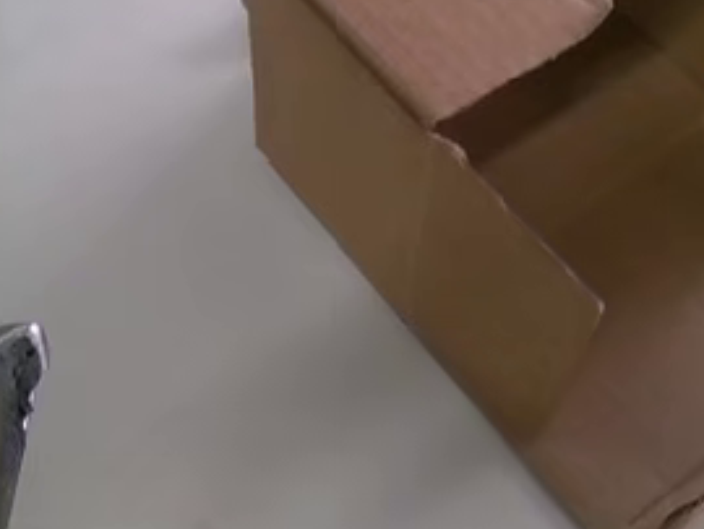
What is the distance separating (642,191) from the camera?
246mm

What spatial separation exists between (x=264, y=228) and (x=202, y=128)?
0.034m

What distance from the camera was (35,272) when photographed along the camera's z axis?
0.237 meters

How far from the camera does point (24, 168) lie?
0.251 m

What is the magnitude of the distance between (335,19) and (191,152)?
7.1 centimetres

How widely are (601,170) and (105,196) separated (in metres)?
0.117

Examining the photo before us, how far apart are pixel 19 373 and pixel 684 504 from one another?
0.149 m

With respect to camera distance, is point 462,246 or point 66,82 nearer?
point 462,246

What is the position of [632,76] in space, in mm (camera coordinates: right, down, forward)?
(63, -41, 231)

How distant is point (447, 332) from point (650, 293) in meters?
0.050

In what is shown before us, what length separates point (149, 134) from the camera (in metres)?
0.255

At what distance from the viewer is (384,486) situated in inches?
8.13

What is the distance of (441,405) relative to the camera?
21.4 cm

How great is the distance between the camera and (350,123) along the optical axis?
207 millimetres

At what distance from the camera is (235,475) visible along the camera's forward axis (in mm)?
211

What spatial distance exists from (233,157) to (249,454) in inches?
2.99

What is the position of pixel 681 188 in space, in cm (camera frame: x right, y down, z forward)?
(7.9, -1.8, 24.6)

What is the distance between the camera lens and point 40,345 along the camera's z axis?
0.098m

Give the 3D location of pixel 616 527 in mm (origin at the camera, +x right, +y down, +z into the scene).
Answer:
(53, 53, 205)
